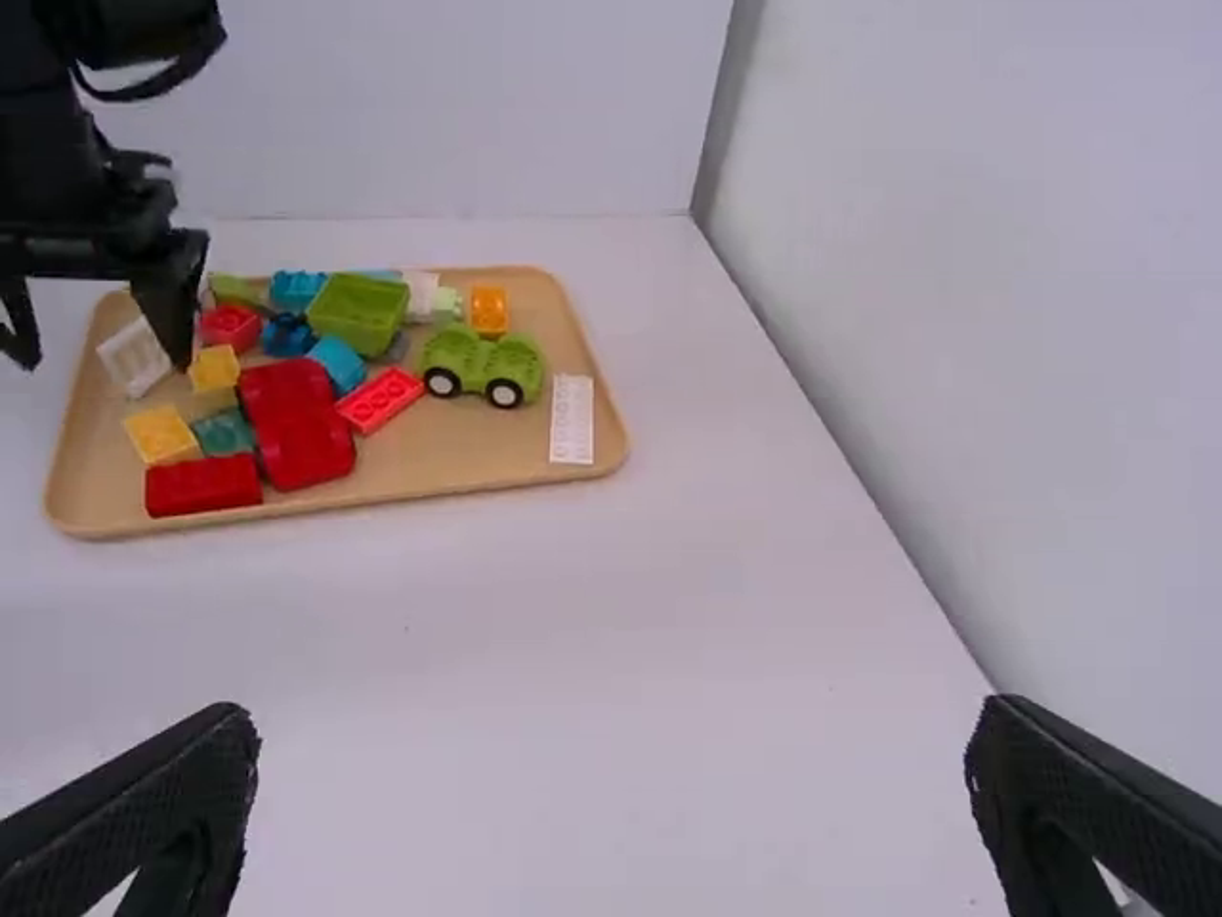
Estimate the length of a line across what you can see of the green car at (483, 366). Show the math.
True size ~ 9.2 cm
Edge pixels: (423, 357), (544, 376)
Apparent size = sqrt((544 - 423)**2 + (376 - 357)**2) = 122 px
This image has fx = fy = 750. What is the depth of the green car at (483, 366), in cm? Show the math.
Distance = focal length * true size / apparent size = 750 * 9.2 / 122 = 56.6 cm
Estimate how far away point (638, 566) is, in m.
0.496
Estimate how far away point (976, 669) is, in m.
0.479
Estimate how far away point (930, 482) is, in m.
0.547
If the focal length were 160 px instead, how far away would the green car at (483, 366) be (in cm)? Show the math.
Distance = focal length * true size / apparent size = 160 * 9.2 / 122 = 12.1 cm
